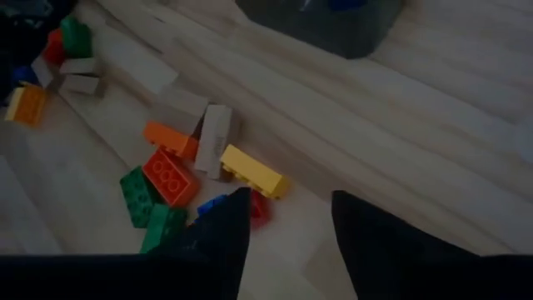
Which way should the wrist shift in the image, right or left, to go from hovering above the orange brick located at (x=161, y=136) to hovering above the yellow brick located at (x=251, y=171)?

right

If the yellow brick located at (x=251, y=171) and the orange brick located at (x=161, y=136) traded places in a tray, with the orange brick located at (x=161, y=136) moving to where the yellow brick located at (x=251, y=171) is, which way in the image would the orange brick located at (x=161, y=136) move, right or left?

right

